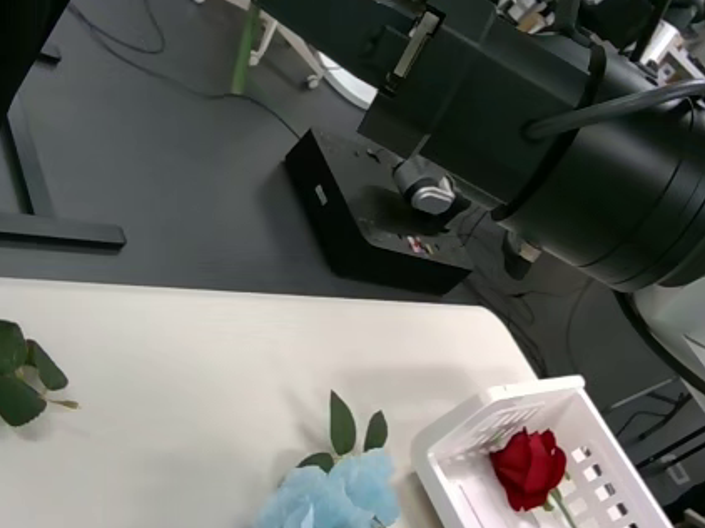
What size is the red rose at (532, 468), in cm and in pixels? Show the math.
Physical span: about 7.7 cm
Edges: (515, 434), (547, 498)
Span in pixels = sqrt((547 - 515)^2 + (498 - 434)^2) = 72 px
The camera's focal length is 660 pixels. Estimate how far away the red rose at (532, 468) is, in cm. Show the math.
Distance = focal length * physical span / span in pixels = 660 * 7.7 / 72 = 70.6 cm
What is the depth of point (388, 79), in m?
0.236
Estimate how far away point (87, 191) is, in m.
1.767
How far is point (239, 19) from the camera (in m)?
3.321
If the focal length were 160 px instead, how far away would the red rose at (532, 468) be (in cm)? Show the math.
Distance = focal length * physical span / span in pixels = 160 * 7.7 / 72 = 17.1 cm
